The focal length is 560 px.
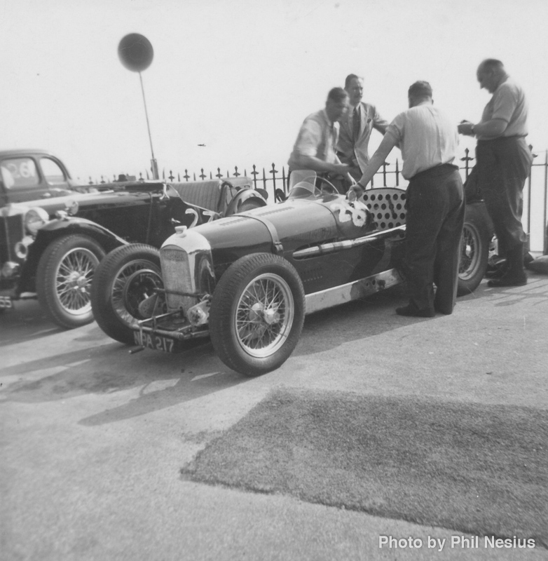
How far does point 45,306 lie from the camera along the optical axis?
5.48 m

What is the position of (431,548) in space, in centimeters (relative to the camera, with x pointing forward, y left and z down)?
(201, -57, 96)

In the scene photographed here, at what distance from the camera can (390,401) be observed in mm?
3199

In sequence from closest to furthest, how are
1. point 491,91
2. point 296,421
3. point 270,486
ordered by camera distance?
point 270,486 → point 296,421 → point 491,91

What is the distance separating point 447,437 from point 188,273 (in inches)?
86.8

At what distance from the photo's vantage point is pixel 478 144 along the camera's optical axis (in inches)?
241

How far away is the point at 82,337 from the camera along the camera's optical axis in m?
5.30

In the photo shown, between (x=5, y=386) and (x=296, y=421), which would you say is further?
(x=5, y=386)

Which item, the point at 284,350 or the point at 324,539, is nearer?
the point at 324,539

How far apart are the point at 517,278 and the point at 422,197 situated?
203 centimetres

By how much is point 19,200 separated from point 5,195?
0.17 metres

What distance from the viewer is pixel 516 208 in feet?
19.7

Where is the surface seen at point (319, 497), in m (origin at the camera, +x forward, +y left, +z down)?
(2.34, -0.19, 0.91)

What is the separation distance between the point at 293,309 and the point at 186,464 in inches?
65.0

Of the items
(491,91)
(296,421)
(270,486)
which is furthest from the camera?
(491,91)

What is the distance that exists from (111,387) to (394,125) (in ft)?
10.5

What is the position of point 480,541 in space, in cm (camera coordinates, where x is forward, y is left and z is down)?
(204, -75, 95)

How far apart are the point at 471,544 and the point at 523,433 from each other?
0.91 meters

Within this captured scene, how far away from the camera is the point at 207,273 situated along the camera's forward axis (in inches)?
163

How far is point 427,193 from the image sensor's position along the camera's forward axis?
4832 mm

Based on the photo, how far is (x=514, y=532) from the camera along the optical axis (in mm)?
2055

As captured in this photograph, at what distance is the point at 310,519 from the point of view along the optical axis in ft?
7.23

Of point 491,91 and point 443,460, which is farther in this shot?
point 491,91
